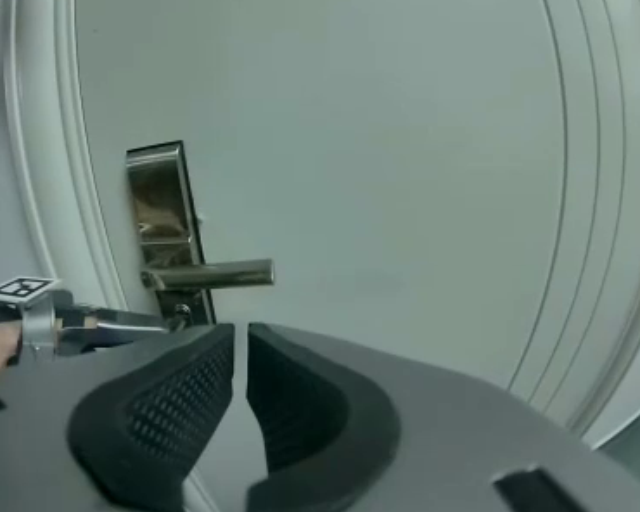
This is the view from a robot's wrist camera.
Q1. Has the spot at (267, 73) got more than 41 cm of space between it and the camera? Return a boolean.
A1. False

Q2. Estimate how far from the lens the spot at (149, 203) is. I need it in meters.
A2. About 0.227 m.

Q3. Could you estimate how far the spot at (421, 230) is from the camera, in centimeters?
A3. About 27.5 cm.

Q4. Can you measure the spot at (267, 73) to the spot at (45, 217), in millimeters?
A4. About 323 mm.

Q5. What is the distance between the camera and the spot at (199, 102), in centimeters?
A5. About 20.4 cm.

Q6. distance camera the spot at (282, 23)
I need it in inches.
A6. About 7.2 in.

